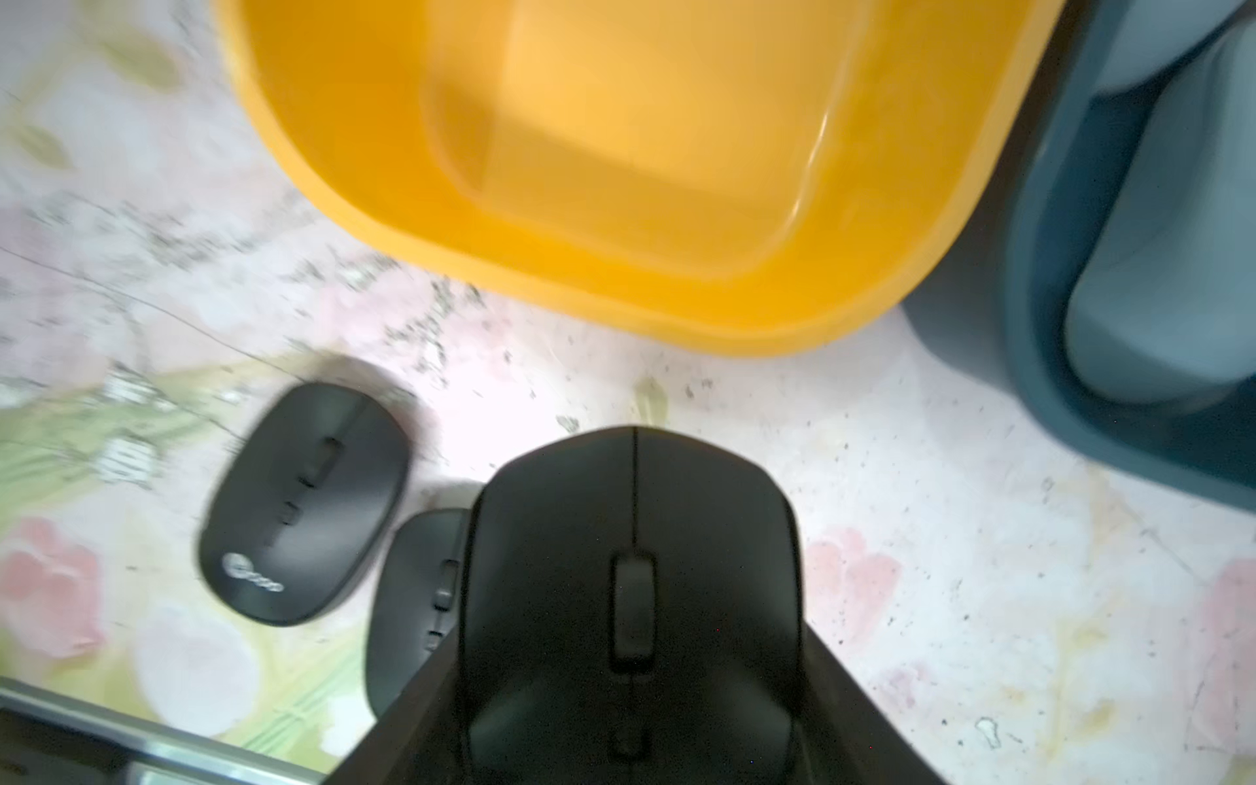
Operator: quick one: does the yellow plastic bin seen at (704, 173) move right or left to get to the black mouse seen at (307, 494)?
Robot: Left
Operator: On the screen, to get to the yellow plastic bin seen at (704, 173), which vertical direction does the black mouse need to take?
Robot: Up
